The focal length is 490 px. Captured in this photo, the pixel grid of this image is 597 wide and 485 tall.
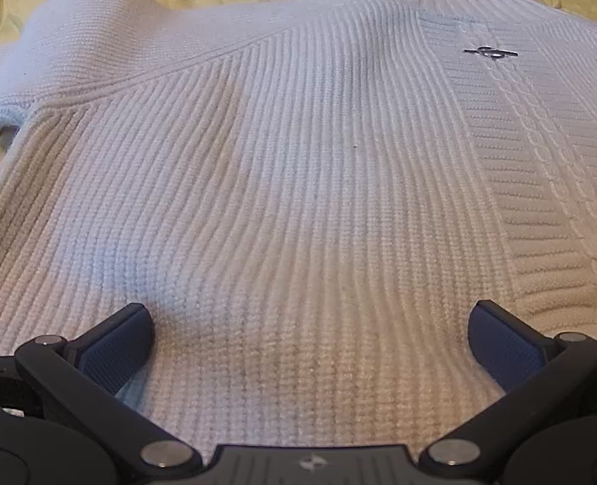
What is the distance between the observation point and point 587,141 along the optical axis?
215mm

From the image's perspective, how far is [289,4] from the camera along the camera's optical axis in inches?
13.30

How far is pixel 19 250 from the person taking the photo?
0.160 meters

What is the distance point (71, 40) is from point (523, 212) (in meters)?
0.253

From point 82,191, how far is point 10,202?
30 millimetres

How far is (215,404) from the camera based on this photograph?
0.130 meters

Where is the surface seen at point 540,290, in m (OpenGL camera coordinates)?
(0.082, -0.018, -0.153)

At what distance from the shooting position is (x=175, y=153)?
0.651 ft

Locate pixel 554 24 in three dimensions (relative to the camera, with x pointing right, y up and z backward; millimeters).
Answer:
(201, 166, -316)

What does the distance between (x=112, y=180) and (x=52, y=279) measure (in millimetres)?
51

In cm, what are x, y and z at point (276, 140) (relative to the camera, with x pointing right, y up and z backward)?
(-1.0, 4.5, -21.4)

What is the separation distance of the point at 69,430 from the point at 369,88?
225 millimetres

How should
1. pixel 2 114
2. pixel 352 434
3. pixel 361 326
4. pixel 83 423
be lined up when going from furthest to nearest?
pixel 2 114 > pixel 361 326 > pixel 352 434 > pixel 83 423

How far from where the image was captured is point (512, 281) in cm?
15.6

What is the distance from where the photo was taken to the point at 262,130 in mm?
220

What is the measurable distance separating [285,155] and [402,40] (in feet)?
0.485

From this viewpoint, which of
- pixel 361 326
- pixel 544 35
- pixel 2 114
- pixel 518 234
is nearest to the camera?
pixel 361 326

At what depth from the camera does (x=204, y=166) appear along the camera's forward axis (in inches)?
7.71

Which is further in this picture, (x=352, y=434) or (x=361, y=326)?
(x=361, y=326)

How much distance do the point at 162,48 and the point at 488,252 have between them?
0.719ft

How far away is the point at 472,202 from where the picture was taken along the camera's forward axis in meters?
0.184

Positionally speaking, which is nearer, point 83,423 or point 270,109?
point 83,423
